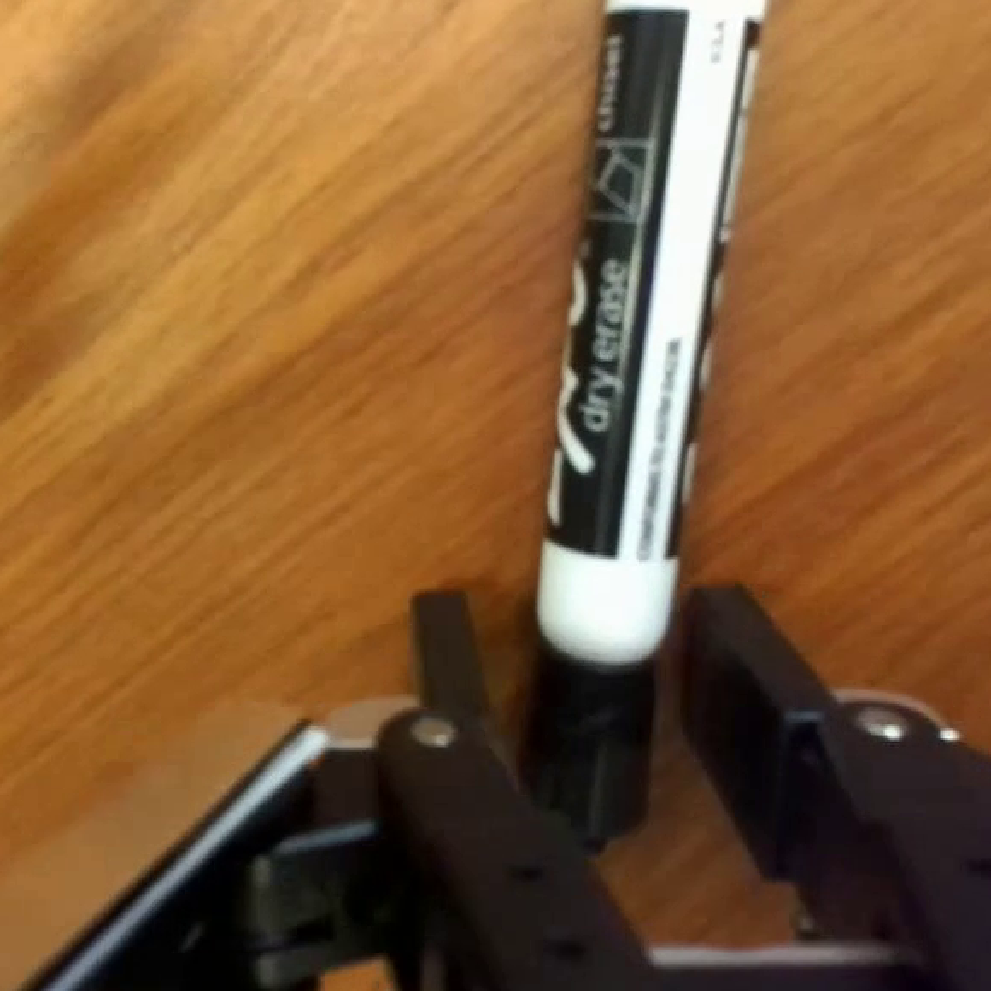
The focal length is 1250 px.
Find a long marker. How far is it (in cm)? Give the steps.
Position in the image: (648, 335)
Edges: (562, 367), (703, 386)
Size in the image = √((703 − 562)² + (386 − 367)²) = 142 px
Real size ≈ 1.8 cm
Distance = focal length × real size ÷ size in the image = 1250 × 1.8 ÷ 142 = 15.8 cm
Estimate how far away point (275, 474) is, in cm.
17.8
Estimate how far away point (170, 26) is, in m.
0.164
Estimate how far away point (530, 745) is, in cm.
12.5
